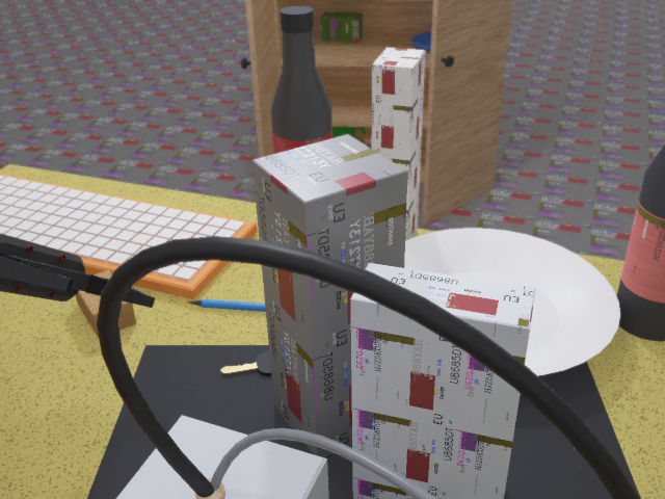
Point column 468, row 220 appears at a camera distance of 204.8 cm.
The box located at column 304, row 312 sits 44.7 cm from the camera.
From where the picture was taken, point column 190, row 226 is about 76.1 cm away.
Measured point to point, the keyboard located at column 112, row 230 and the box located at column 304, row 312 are 38.1 cm apart.
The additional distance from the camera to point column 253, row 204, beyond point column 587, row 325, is 22.2 cm.
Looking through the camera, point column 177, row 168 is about 237.5 cm away.
